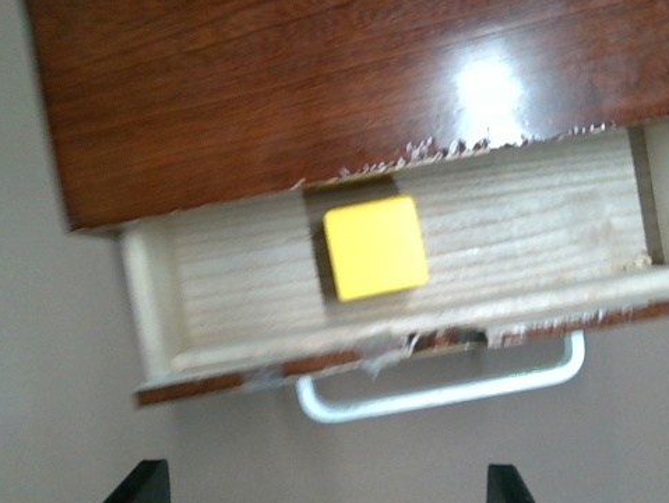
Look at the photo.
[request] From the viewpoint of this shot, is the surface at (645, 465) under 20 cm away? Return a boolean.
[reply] False
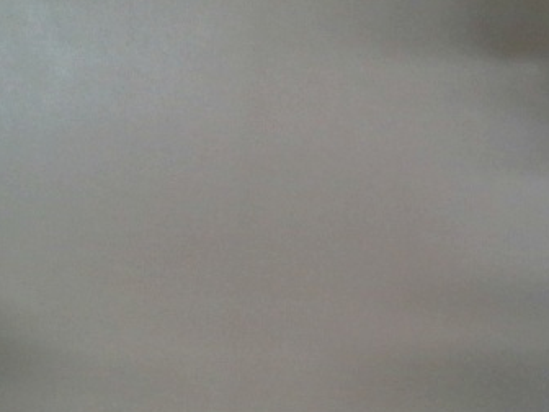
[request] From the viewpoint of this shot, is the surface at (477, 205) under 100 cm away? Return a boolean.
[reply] True
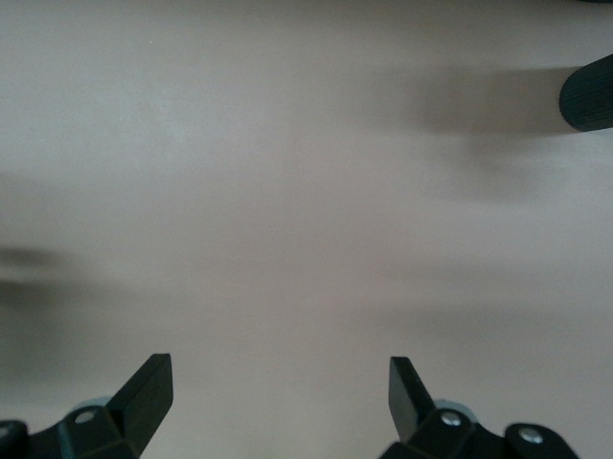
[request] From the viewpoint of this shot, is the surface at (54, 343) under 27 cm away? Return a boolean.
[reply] False
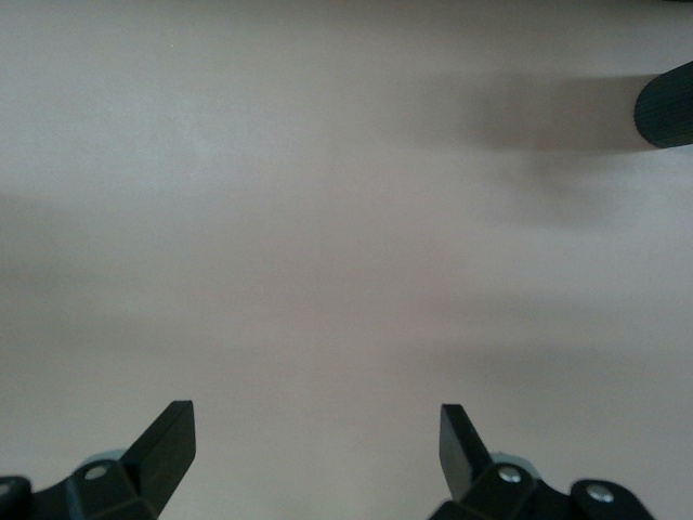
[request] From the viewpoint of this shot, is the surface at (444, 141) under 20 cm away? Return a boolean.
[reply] False
